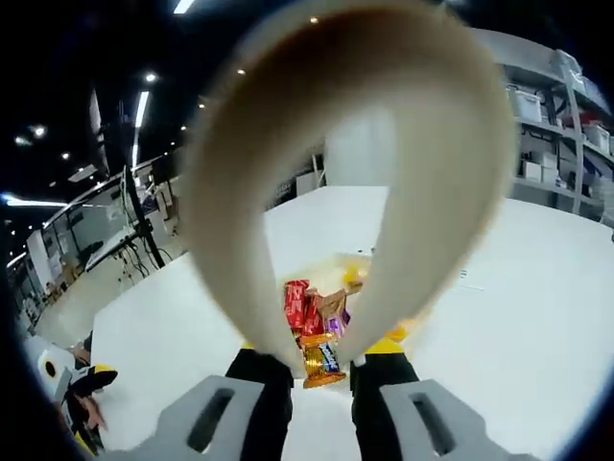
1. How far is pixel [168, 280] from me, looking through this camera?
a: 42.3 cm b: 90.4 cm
a
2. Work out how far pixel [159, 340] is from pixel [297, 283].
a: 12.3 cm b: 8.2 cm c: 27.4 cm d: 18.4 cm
c
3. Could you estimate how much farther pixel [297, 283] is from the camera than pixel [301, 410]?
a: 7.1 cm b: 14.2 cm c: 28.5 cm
b
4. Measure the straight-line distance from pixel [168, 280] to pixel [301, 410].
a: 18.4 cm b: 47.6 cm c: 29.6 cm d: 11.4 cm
b
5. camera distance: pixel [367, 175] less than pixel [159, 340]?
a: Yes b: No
b
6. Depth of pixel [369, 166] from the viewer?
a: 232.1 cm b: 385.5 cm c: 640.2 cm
a
